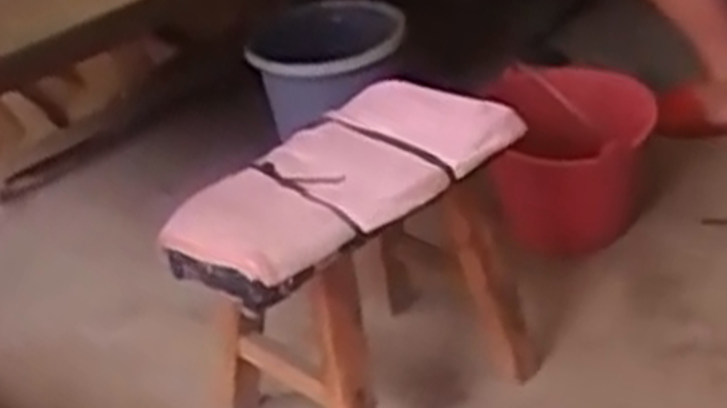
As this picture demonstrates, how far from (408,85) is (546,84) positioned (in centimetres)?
33.8

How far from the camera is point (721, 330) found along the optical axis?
1.512m

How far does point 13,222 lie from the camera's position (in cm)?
218.8

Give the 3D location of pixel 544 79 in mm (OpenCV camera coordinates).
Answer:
(259, -178, 1767)

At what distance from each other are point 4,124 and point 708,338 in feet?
4.520

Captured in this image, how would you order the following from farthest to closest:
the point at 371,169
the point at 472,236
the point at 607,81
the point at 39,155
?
the point at 39,155 > the point at 607,81 > the point at 472,236 > the point at 371,169

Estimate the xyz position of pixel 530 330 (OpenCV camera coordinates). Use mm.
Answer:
(216, 163, 1600)

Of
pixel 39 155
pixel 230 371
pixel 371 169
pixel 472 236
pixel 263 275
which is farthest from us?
pixel 39 155

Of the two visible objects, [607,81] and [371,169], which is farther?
[607,81]

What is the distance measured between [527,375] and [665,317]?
7.54 inches

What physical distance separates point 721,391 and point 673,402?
0.193ft

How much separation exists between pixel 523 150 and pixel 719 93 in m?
0.405

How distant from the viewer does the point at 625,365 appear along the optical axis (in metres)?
1.570

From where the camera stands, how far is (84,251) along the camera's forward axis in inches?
83.15

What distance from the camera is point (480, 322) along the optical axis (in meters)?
1.602

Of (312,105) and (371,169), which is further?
(312,105)

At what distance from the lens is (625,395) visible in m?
1.531

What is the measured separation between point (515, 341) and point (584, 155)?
297 mm

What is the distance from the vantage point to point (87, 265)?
6.873ft

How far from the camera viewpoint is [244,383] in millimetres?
1654

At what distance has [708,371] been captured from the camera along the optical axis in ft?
4.891

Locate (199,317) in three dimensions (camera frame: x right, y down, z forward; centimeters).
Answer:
(-23.5, 16.3, 178.2)

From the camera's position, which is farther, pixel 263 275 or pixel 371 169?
pixel 371 169
